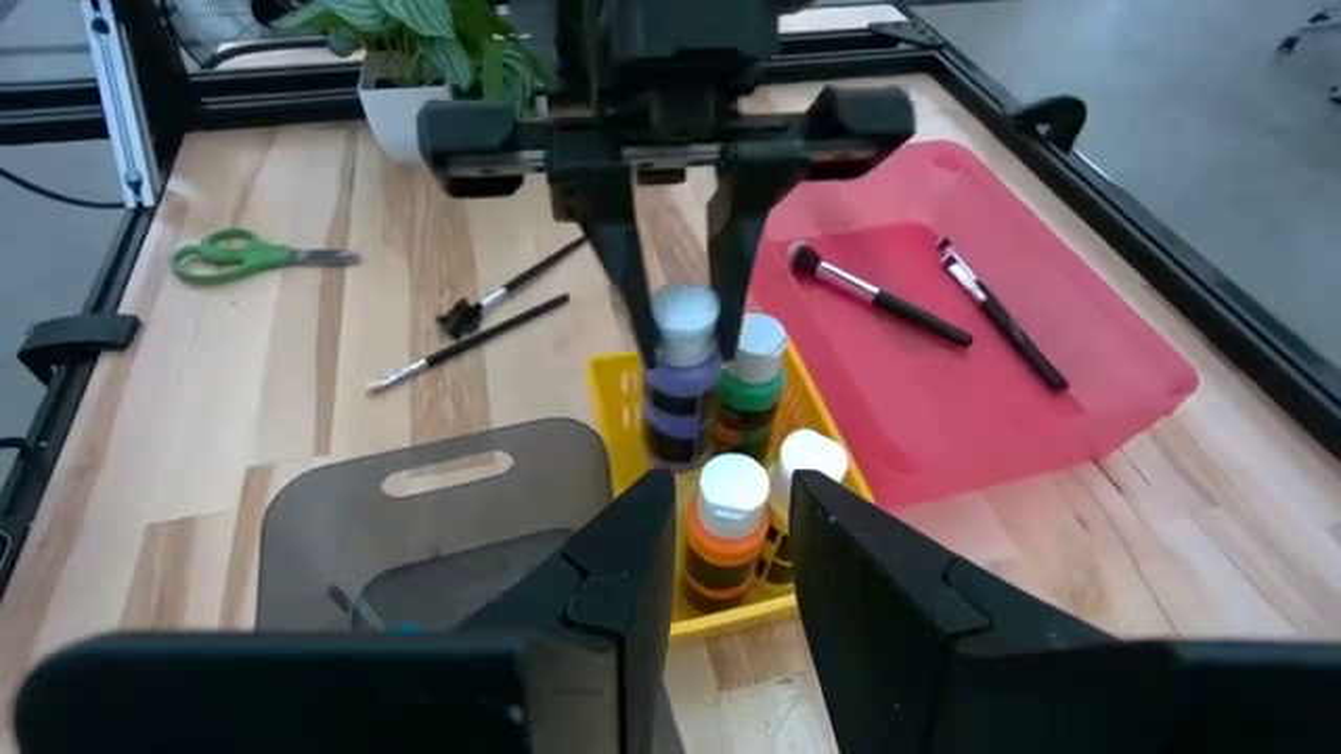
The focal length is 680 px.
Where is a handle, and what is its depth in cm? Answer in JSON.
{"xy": [910, 313], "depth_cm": 46.4}
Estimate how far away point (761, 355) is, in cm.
30.9
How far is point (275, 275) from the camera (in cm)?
47.7
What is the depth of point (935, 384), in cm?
43.7
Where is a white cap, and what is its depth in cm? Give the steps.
Location: (734, 478)
Edges: (733, 453), (733, 537)
Size in pixels = 537 − 453 = 84 px
True size ≈ 3.2 cm
Depth = focal length × true size ÷ size in pixels = 680 × 3.2 ÷ 84 = 25.9 cm
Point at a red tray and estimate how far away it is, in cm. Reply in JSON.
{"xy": [952, 419], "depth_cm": 41.8}
